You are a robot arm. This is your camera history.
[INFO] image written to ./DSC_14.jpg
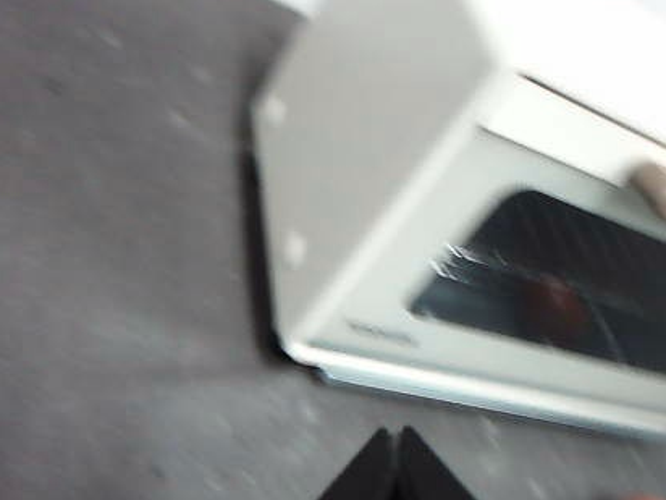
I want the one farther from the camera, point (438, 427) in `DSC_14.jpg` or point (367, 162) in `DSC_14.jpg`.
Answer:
I'd go with point (438, 427) in `DSC_14.jpg`.
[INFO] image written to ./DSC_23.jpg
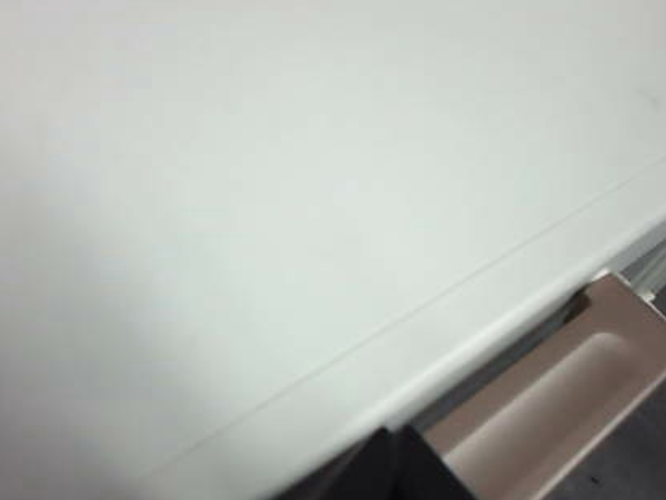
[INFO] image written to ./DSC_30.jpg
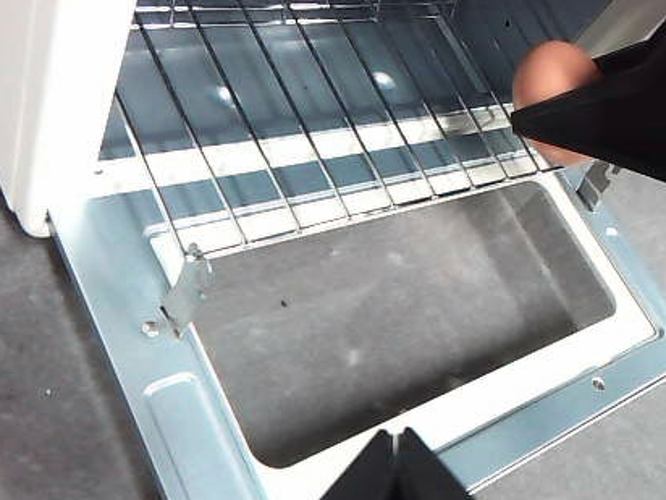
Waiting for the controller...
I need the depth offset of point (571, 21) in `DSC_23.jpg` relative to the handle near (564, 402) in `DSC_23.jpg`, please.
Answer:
6.9 cm, approximately.
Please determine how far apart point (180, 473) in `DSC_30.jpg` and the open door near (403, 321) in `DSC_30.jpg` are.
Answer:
That's roughly 14.2 cm.
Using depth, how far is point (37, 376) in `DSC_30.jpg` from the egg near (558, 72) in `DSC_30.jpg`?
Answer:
Approximately 25.2 cm.
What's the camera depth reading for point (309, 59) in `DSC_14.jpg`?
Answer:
41.4 cm or so.
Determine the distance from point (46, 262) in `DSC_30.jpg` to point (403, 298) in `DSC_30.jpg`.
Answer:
Around 16.7 cm.
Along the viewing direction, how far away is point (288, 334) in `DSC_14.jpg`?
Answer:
34.7 cm from the camera.
